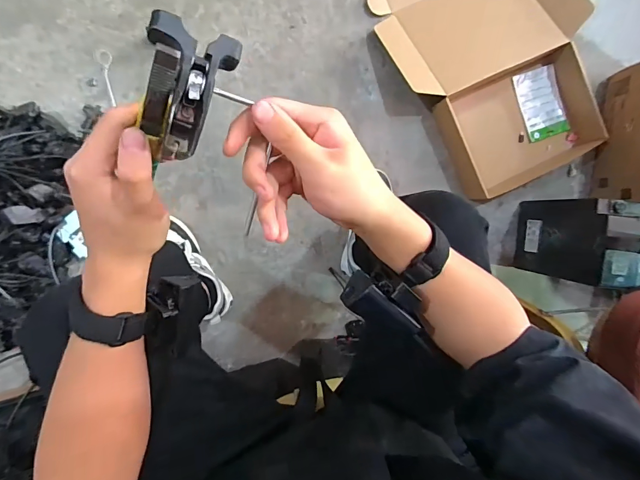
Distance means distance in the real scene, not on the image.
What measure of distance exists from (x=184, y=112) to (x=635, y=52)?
129.0 cm

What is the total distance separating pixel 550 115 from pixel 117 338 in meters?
1.126

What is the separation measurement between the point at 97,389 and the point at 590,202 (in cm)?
88.1

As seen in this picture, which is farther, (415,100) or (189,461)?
(415,100)

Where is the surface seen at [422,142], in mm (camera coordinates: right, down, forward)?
(267, -252, 929)

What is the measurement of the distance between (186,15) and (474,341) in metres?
0.898

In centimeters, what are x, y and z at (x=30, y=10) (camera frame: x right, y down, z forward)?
(-65.4, -52.1, 83.7)

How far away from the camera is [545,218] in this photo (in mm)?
875

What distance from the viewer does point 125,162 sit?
0.231 metres

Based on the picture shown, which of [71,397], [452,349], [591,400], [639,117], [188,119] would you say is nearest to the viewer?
[188,119]

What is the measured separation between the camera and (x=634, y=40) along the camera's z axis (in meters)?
0.975

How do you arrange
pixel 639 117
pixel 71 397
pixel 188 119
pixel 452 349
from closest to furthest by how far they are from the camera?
pixel 188 119
pixel 71 397
pixel 452 349
pixel 639 117

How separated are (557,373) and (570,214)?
2.075 ft

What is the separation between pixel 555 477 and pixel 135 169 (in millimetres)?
354

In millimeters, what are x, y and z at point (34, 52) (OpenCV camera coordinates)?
(-666, -440, 865)

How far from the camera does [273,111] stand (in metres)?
0.229

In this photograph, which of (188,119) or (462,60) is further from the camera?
(462,60)

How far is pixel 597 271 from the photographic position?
73.2cm

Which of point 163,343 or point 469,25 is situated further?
point 469,25

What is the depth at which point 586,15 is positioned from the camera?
0.846 m

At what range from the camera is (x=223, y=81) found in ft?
2.757

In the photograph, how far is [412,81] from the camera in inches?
32.66

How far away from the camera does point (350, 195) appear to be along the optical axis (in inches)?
9.78
